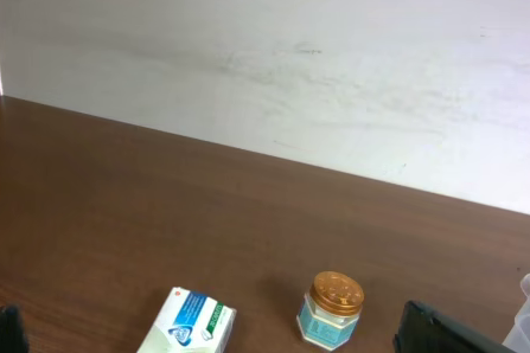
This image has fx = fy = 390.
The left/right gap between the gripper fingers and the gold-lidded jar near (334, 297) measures 3.5 in right.
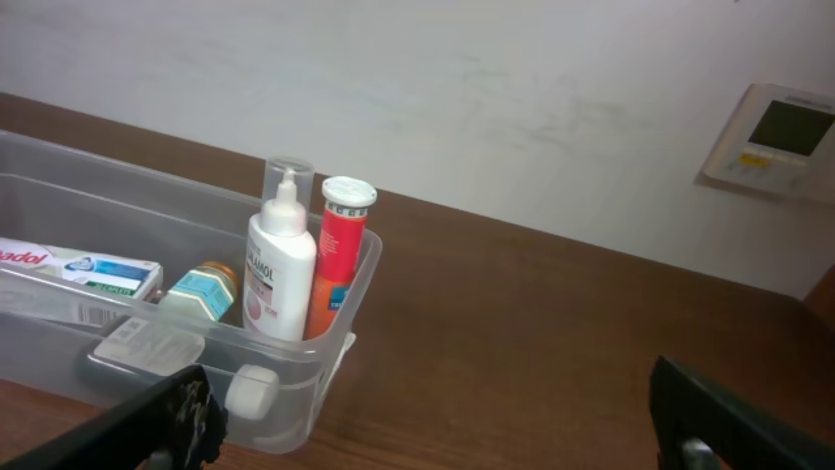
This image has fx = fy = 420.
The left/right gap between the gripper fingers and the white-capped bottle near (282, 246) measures 3.3 in left.
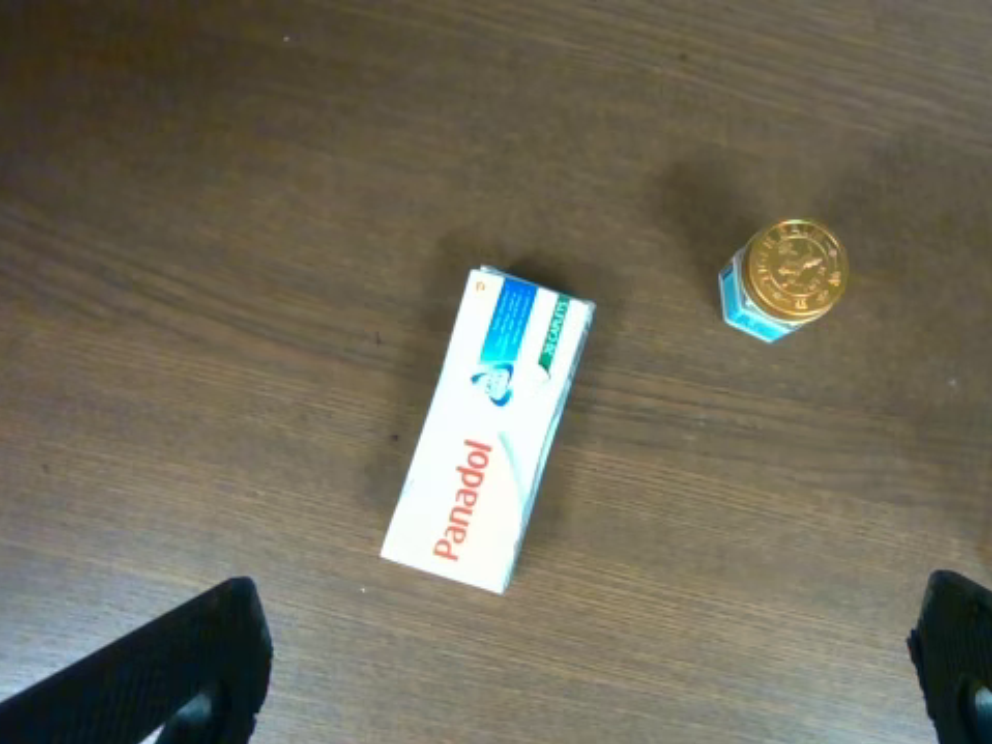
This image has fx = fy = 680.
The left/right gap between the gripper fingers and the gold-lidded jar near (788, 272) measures 2.8 in right.
